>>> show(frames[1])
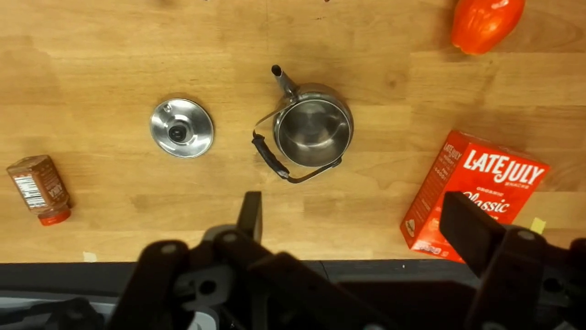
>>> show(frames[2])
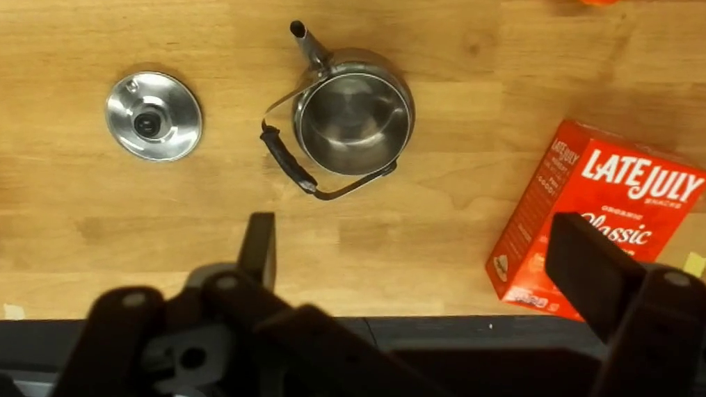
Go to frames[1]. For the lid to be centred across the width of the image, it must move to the right.
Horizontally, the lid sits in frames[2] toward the left.
